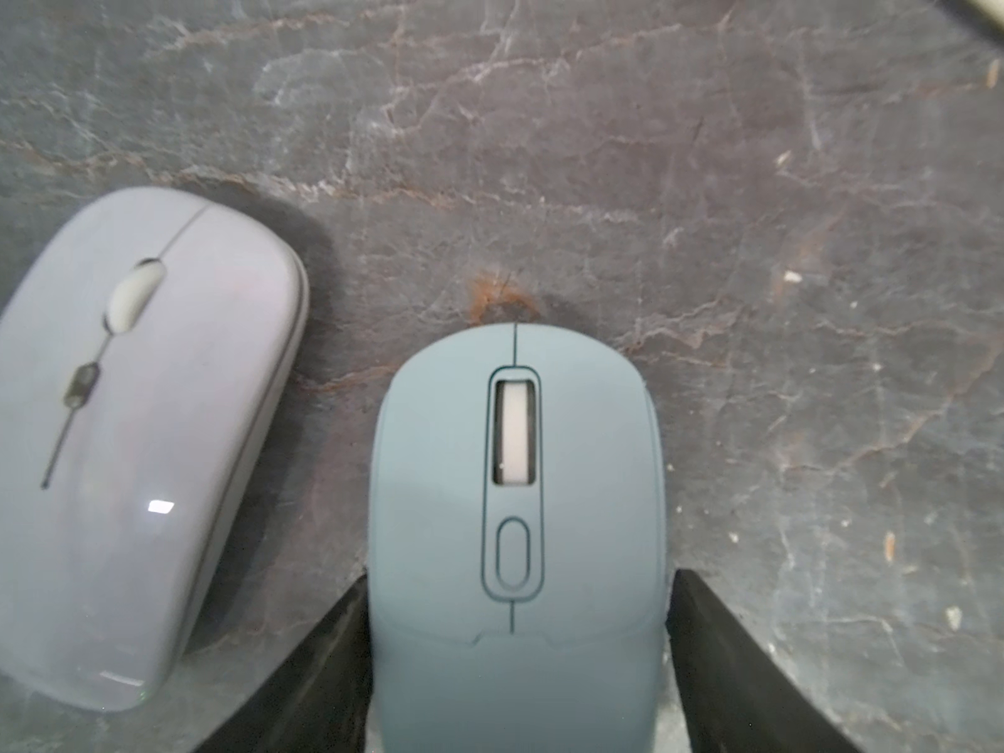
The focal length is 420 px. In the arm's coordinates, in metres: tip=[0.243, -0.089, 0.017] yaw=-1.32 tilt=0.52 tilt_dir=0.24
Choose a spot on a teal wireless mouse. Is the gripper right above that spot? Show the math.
Teal wireless mouse: at (516, 522)
Going straight down, the gripper lands at: (521, 602)
Offset right in the picture ≈ 0.000 m
Offset up in the picture ≈ 0.024 m
Picture right, in the arm's axes = (cos(yaw), sin(yaw)) = (cos(-1.32), sin(-1.32)) = (0.248, -0.969)
Picture up, in the arm's axes = (-sin(yaw), cos(yaw)) = (0.969, 0.248)
Move = offset right × picture right + offset up × picture up = 0.000 × (0.248, -0.969) + 0.024 × (0.969, 0.248) = (0.023, 0.006) m
Goal = tip + move = (0.243, -0.089) + (0.023, 0.006) = (0.266, -0.083) m
Distance to move = √(0.023² + 0.006²) = 0.024 m
Lined up (within 0.02 m)? 0.024 ≥ 0.02, so no
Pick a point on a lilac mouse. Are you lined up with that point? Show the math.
Lilac mouse: at (115, 444)
Going straight down, the gripper lands at: (521, 602)
Offset right in the picture ≈ -0.080 m
Offset up in the picture ≈ 0.036 m
Picture right, in the arm's axes = (cos(yaw), sin(yaw)) = (cos(-1.32), sin(-1.32)) = (0.248, -0.969)
Picture up, in the arm's axes = (-sin(yaw), cos(yaw)) = (0.969, 0.248)
Move = offset right × picture right + offset up × picture up = -0.080 × (0.248, -0.969) + 0.036 × (0.969, 0.248) = (0.015, 0.086) m
Goal = tip + move = (0.243, -0.089) + (0.015, 0.086) = (0.258, -0.003) m
Distance to move = √(0.015² + 0.086²) = 0.087 m
Lined up (within 0.02 m)? 0.087 ≥ 0.02, so no
